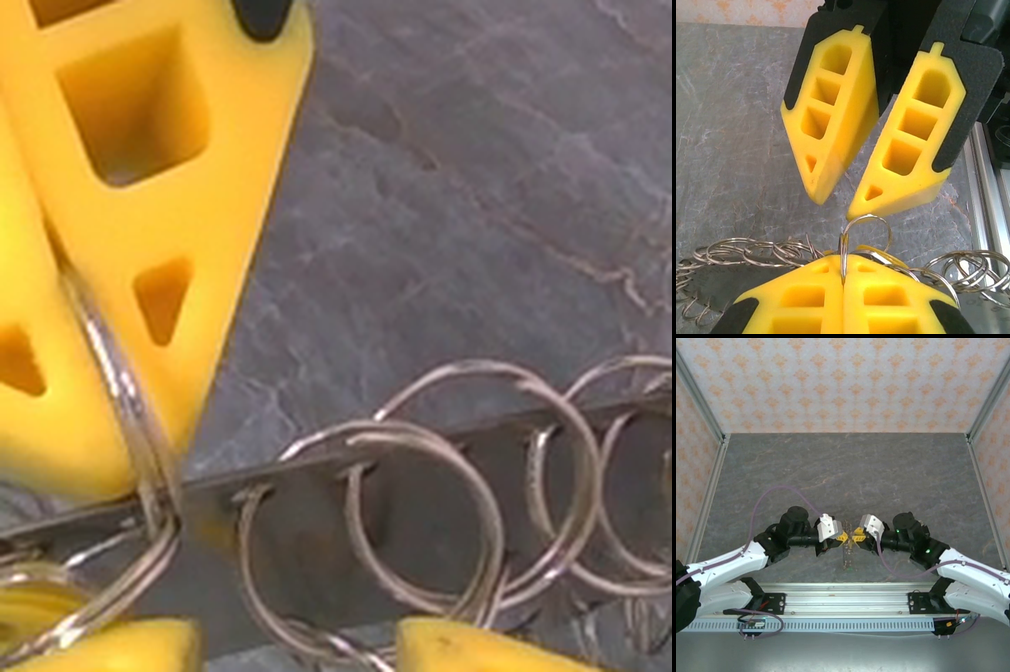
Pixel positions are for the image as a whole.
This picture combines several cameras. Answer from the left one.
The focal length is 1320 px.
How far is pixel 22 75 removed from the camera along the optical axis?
3.77 inches

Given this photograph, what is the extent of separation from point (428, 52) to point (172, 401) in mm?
272

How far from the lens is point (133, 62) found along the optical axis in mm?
101

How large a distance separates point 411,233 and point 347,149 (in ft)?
0.102

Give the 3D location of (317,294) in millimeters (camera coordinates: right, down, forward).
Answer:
(-5, -10, 309)

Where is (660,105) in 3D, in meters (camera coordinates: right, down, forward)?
(0.087, -0.063, 0.352)

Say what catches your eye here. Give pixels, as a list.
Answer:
- keyring (626, 452)

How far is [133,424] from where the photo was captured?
10.2 cm

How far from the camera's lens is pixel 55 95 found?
97 mm

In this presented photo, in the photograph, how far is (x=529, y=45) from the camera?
1.194 feet

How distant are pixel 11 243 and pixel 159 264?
0.039 ft

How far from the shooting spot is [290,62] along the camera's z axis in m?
0.105

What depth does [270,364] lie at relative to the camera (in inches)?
11.69

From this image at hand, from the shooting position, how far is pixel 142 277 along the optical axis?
4.03 inches
